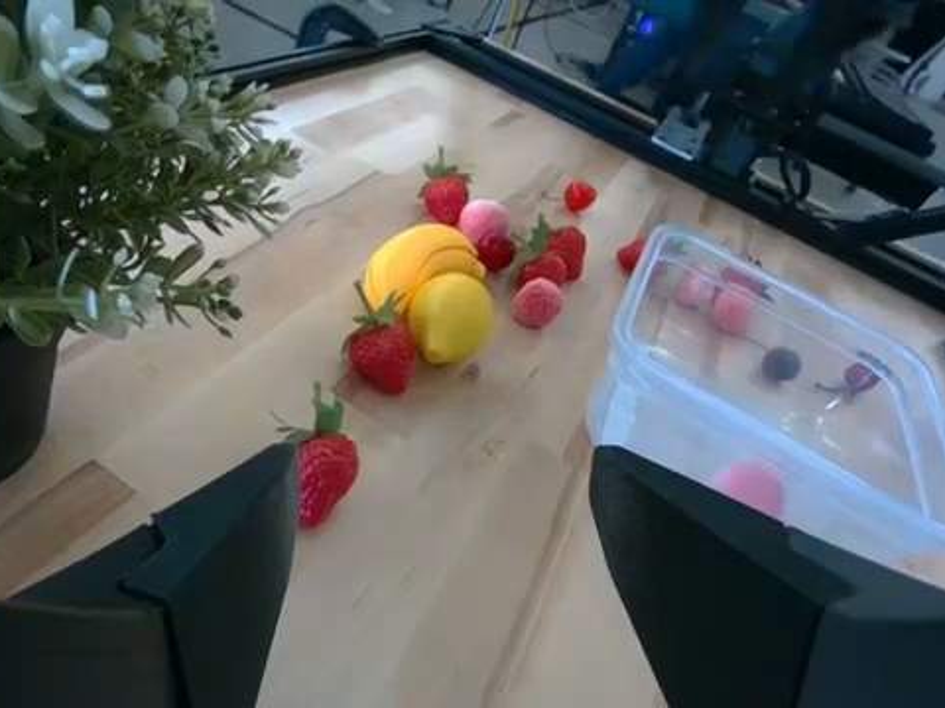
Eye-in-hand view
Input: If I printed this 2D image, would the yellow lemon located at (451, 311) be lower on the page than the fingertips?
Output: No.
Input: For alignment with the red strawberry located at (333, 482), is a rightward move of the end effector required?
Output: No
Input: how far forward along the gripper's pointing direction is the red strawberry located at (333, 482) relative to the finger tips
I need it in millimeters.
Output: Around 103 millimeters forward.
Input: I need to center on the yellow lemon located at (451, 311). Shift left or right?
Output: The answer is right.
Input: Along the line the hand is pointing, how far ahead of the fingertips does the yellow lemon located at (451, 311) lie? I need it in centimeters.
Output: Around 20 centimeters forward.
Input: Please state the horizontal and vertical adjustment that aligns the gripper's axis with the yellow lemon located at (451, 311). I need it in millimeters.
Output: Move 19 millimeters right and 28 millimeters down.
